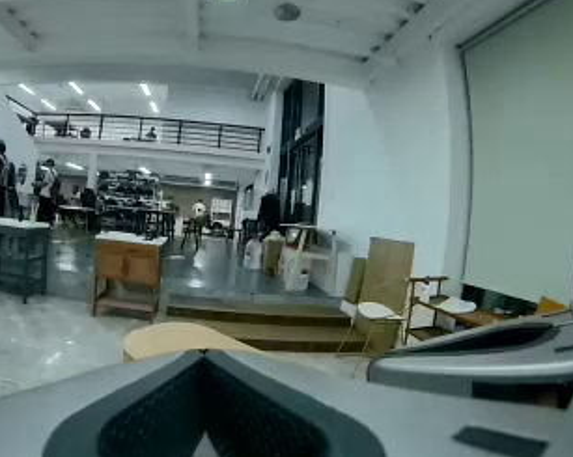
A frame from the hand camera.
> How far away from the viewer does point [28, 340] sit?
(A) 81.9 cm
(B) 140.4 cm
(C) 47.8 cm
(B)
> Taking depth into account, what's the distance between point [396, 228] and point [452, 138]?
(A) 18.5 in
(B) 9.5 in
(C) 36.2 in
(C)
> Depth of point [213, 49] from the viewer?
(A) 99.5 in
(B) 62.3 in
(A)
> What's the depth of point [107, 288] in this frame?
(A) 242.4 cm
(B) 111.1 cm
(A)
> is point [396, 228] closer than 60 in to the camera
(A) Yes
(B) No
(B)
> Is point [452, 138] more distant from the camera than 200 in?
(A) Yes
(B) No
(B)
